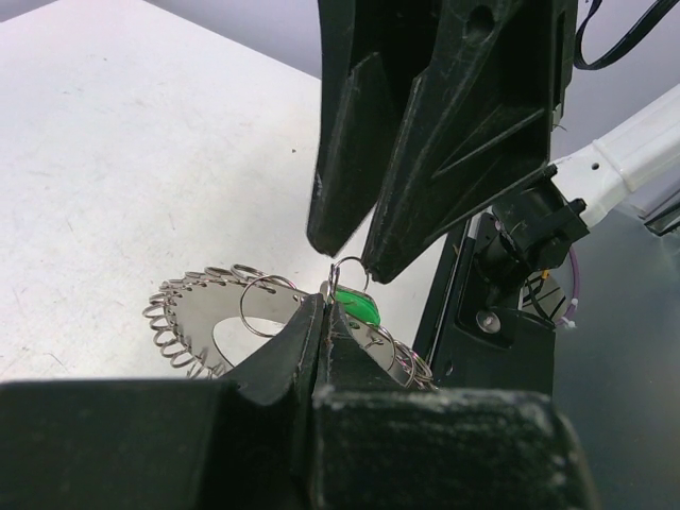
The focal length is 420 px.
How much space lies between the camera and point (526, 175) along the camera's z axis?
13.8cm

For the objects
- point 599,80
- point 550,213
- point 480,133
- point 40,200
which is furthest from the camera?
point 599,80

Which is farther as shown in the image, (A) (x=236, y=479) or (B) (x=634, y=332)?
(B) (x=634, y=332)

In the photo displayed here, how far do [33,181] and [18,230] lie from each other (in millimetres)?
67

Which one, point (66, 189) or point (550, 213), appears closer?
point (550, 213)

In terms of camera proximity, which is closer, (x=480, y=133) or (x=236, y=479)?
(x=236, y=479)

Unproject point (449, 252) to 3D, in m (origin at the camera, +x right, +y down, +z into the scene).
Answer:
(0.145, -0.010, 0.540)

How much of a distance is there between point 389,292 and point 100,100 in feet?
1.48

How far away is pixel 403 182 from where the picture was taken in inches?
5.00

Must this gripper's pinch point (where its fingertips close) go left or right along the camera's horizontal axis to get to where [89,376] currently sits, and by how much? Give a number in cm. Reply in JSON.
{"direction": "left", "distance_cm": 20.7}

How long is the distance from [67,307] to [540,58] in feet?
1.36

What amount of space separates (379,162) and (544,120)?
0.179 ft

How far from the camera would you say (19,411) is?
0.03 meters

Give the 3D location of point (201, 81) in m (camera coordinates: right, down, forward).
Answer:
(-0.202, -0.264, 0.614)

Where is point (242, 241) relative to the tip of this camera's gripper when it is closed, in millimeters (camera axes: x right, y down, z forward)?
(-102, -37, 320)

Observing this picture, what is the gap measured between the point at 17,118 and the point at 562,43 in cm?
58.9

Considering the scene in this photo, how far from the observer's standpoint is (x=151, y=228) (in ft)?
1.48

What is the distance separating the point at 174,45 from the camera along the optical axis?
651 millimetres

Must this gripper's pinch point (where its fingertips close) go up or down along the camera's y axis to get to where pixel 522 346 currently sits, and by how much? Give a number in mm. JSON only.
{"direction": "down", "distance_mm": 83}

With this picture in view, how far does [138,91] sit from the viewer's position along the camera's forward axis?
570mm

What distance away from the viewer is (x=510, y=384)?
446mm

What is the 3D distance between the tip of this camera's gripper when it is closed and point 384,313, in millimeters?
319

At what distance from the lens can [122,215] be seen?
0.45m

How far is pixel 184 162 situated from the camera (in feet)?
1.69

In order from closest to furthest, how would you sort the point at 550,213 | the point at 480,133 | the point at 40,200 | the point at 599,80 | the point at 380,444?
the point at 380,444 → the point at 480,133 → the point at 550,213 → the point at 40,200 → the point at 599,80

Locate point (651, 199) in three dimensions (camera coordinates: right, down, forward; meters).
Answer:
(0.510, -0.098, 0.670)

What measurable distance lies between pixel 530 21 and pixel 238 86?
582mm
